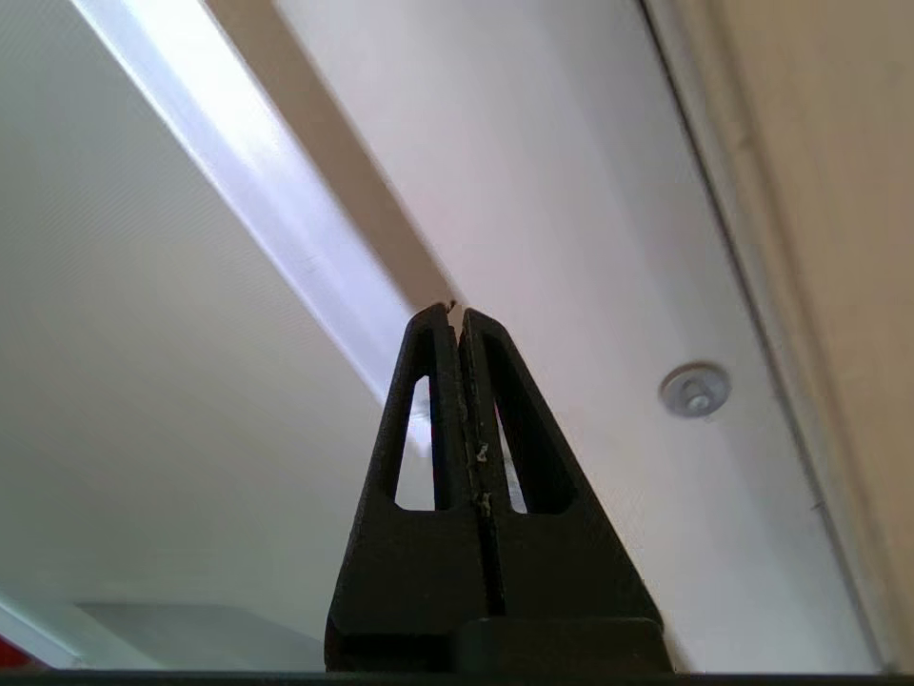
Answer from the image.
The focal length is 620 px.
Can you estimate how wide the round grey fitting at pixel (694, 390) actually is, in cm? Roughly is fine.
I'd say 6 centimetres.
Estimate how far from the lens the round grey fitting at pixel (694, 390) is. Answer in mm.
It's about 503 millimetres away.
